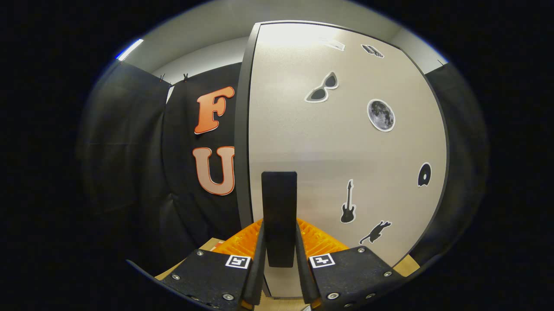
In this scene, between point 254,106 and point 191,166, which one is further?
point 191,166

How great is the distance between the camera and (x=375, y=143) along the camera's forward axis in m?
0.138

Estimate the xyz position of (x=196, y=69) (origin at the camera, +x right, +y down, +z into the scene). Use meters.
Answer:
(-0.694, -0.864, 0.754)

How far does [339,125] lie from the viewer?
0.141 metres

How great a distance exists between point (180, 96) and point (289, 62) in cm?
104.4

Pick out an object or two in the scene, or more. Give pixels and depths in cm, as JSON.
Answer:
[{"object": "shoe cabinet door", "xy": [346, 142], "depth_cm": 14.2}, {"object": "black upright handle", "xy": [278, 202], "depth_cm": 11.7}]

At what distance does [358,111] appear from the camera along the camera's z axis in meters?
0.137

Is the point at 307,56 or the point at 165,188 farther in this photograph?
the point at 165,188

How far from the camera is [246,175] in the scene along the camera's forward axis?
0.151m

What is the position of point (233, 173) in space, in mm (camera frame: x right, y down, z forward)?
(-238, 70, 673)

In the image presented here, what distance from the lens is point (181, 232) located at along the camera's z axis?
0.650 m

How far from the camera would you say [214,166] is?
0.690 meters

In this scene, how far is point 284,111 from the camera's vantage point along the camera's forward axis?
0.144 meters

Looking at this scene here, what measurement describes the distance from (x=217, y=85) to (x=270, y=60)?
784 millimetres

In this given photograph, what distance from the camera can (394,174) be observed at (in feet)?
0.448

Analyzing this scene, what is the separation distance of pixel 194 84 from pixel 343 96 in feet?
3.521

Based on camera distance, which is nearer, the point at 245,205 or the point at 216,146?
the point at 245,205

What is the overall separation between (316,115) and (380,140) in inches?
3.35
